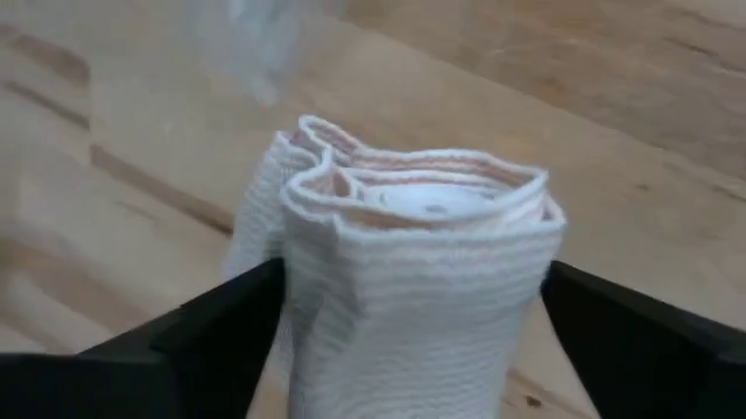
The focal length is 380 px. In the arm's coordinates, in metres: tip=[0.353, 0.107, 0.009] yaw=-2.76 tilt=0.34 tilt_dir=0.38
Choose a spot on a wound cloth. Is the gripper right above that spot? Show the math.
Wound cloth: pixel (309, 303)
Spot straight below the gripper: (415, 275)
Offset right in the picture ≈ -0.021 m
Offset up in the picture ≈ 0.001 m
Picture right, in the arm's axes = (cos(yaw), sin(yaw)) = (cos(-2.76), sin(-2.76)) = (-0.928, -0.372)
Picture up, in the arm's axes = (-sin(yaw), cos(yaw)) = (0.372, -0.928)
Move = offset right × picture right + offset up × picture up = -0.021 × (-0.928, -0.372) + 0.001 × (0.372, -0.928) = (0.020, 0.007) m
New position = tip + move = (0.353, 0.107) + (0.020, 0.007) = (0.373, 0.114) m
Distance to move = √(0.020² + 0.007²) = 0.021 m
Lined up (within 0.02 m)? 0.021 ≥ 0.02, so no
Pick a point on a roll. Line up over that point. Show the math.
Roll: pixel (420, 279)
Spot straight below the gripper: (415, 275)
Offset right in the picture ≈ 0.007 m
Offset up in the picture ≈ 0.013 m
Picture right, in the arm's axes = (cos(yaw), sin(yaw)) = (cos(-2.76), sin(-2.76)) = (-0.928, -0.372)
Picture up, in the arm's axes = (-sin(yaw), cos(yaw)) = (0.372, -0.928)
Move = offset right × picture right + offset up × picture up = 0.007 × (-0.928, -0.372) + 0.013 × (0.372, -0.928) = (-0.002, -0.015) m
New position = tip + move = (0.353, 0.107) + (-0.002, -0.015) = (0.351, 0.092) m
Distance to move = √((-0.002)² + (-0.015)²) = 0.015 m
Lined up already (within 0.02 m)? 0.015 < 0.02, so yes
